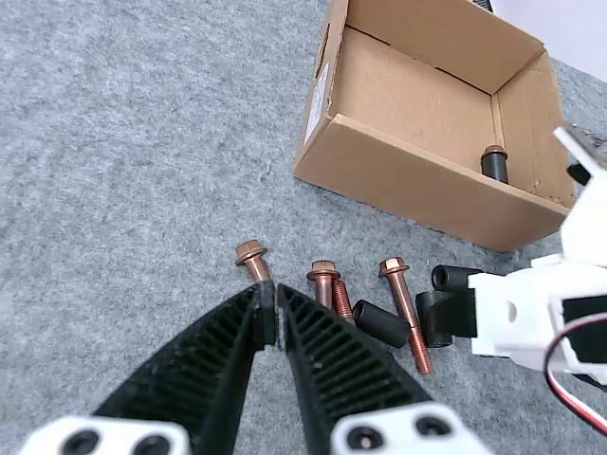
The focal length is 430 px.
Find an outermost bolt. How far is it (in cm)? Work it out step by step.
Position in the image: (254, 261)
Opposite edges: (236, 264), (263, 259)
Apparent span = sqrt((263 - 236)^2 + (264 - 259)^2) = 27 px
Actual span: about 1.7 cm
Depth = focal length * actual span / apparent span = 430 * 1.7 / 27 = 27.1 cm
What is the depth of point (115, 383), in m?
0.222
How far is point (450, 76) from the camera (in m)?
0.414
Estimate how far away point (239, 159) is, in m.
0.304
